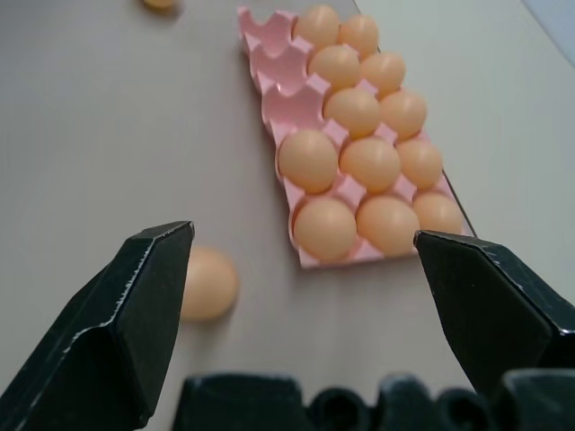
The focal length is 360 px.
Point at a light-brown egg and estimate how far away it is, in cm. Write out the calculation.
Position in the image: (324, 224)
Opposite edges: (300, 211), (352, 246)
Apparent span = √((352 - 300)² + (246 - 211)²) = 63 px
Physical span ≈ 3.7 cm
Distance from the camera = focal length × physical span / apparent span = 360 × 3.7 / 63 = 21.1 cm
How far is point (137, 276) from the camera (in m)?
0.06
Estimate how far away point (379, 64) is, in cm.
29.6
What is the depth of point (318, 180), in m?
0.23
